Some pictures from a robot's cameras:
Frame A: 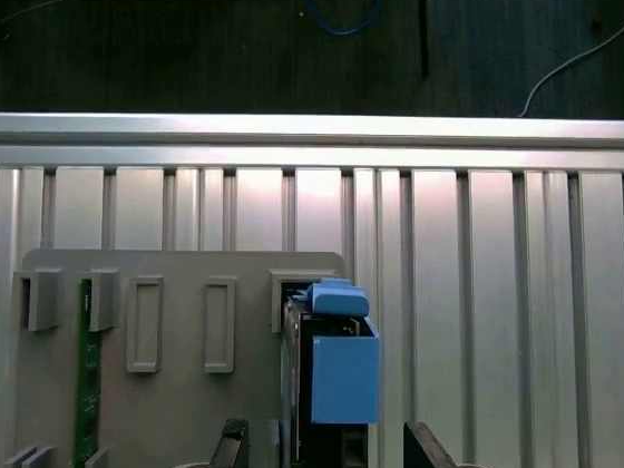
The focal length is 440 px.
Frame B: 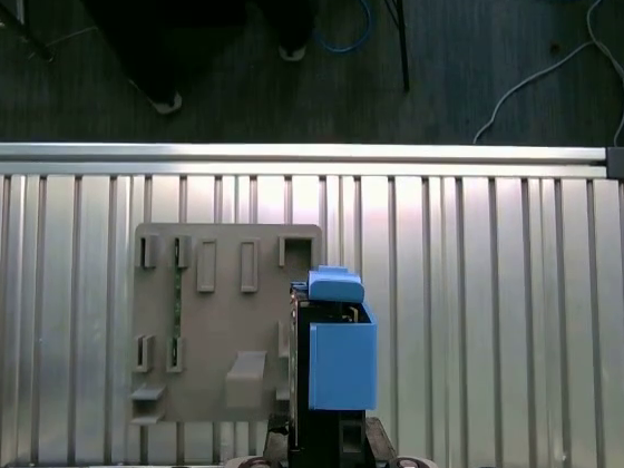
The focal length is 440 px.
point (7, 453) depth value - 18.0 inches
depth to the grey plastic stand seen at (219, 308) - 18.8 inches
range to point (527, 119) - 55.1 inches
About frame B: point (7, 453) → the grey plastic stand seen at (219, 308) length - 11.0 inches
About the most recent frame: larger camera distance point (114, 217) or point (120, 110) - point (120, 110)
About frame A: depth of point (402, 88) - 45.4 inches
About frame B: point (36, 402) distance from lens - 18.3 inches
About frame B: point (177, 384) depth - 18.5 inches
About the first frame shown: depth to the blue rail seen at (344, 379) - 5.2 inches
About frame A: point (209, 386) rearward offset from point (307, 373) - 5.4 inches
